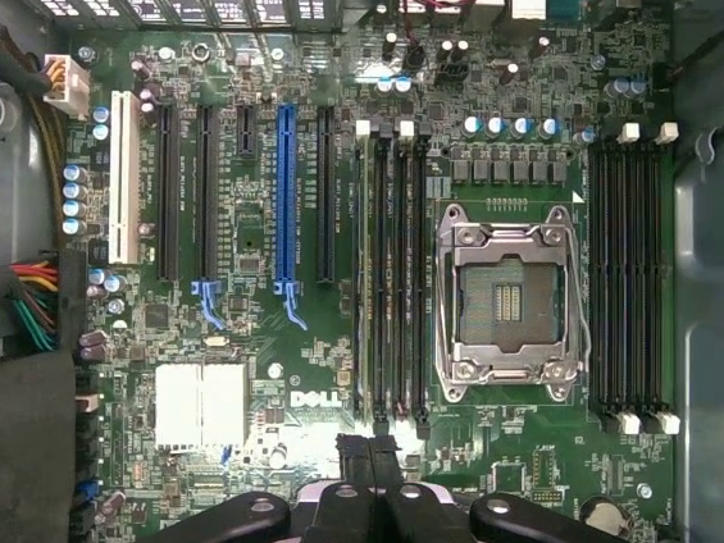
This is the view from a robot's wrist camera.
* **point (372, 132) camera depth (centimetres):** 26.5
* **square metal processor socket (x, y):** (506, 297)
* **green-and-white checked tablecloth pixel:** not in frame
